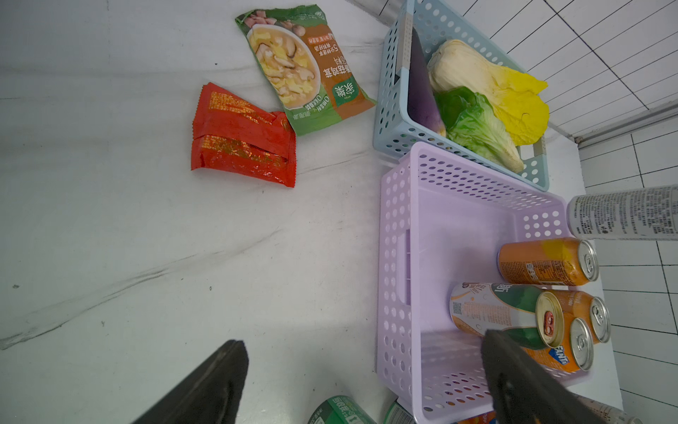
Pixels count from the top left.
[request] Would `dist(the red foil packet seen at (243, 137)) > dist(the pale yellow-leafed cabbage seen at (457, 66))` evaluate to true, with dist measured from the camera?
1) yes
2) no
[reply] 2) no
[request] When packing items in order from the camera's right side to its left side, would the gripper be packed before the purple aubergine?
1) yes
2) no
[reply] 2) no
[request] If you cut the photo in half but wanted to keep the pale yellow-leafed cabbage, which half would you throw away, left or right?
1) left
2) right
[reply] 1) left
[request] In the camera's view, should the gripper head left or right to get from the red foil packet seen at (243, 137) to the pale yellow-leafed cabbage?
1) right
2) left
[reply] 1) right
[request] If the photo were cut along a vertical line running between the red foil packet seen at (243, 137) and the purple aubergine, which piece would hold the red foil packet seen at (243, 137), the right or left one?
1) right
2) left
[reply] 2) left
